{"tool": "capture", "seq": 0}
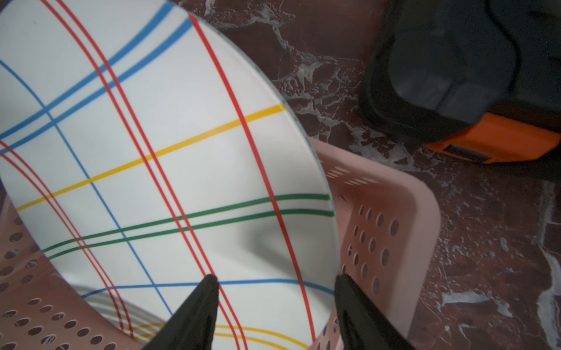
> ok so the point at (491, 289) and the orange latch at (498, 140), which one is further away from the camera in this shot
point at (491, 289)
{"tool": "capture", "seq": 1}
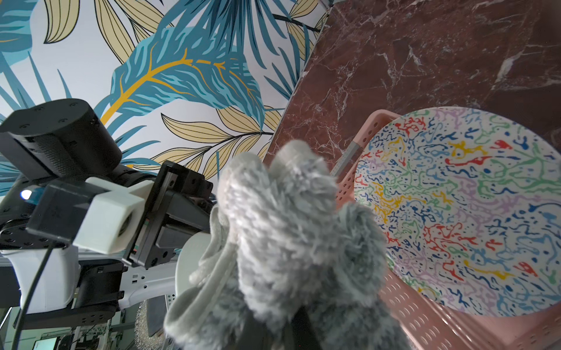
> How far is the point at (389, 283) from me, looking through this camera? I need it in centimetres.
30.9
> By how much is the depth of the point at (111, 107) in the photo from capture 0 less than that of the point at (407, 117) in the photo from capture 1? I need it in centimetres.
18.0
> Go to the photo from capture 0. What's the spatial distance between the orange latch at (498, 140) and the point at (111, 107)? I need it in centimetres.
20.8
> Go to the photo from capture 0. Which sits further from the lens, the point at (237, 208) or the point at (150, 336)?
point at (150, 336)
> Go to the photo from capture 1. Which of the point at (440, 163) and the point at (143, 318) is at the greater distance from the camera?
point at (143, 318)
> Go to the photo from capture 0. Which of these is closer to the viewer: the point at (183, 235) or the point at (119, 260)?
point at (183, 235)
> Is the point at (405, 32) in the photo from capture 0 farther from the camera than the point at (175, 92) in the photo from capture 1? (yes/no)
No.
